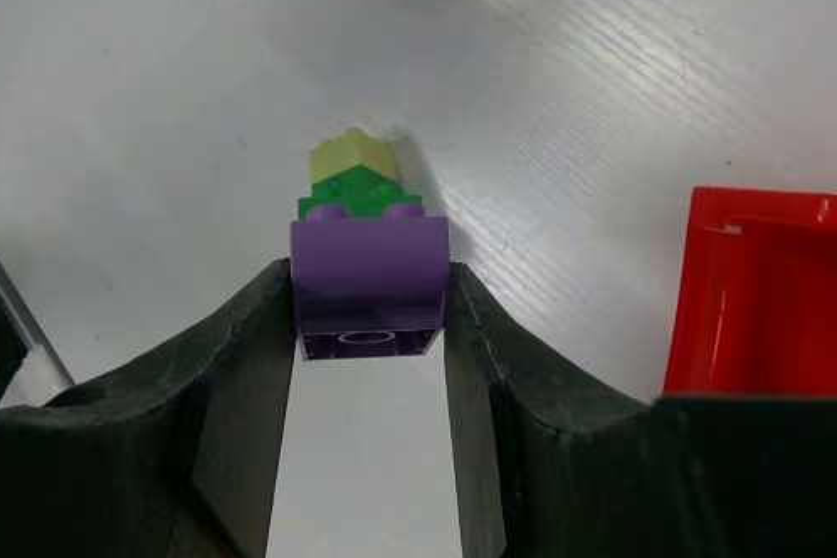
Jaw opening for the purple brick at x=368, y=276?
a) 2 cm
b) 3 cm
b
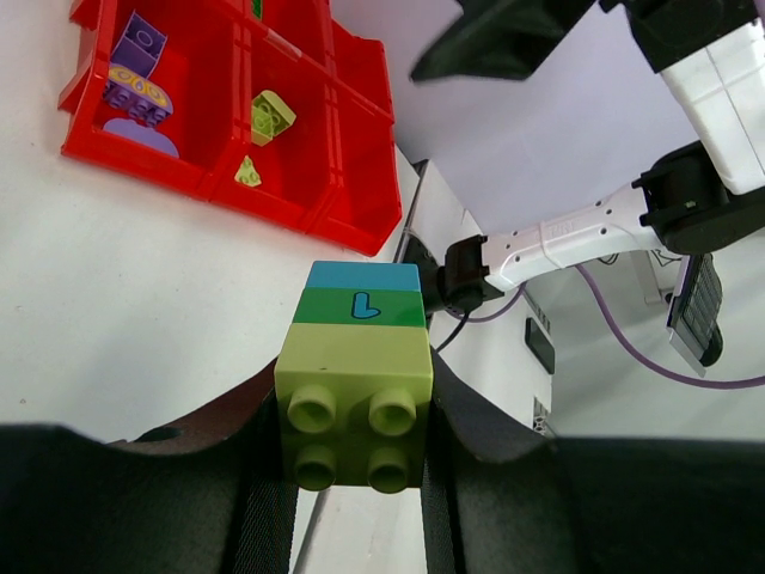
Jaw opening for the lime-green lego at x=354, y=383?
a) 3 cm
b) 8 cm
c) 5 cm
d) 2 cm
a
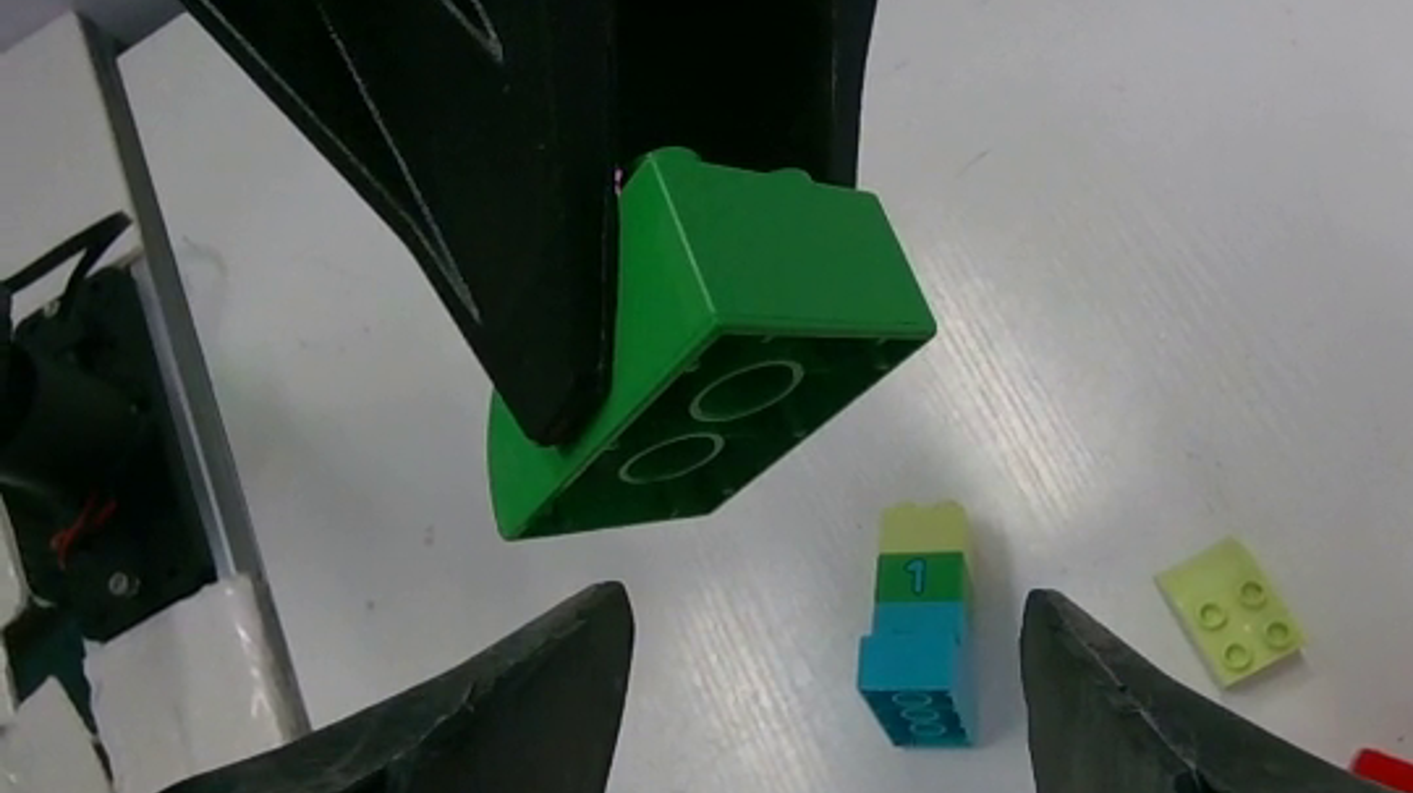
Jaw opening for the green lego at x=1231, y=605?
a) 3 cm
b) 11 cm
c) 6 cm
a
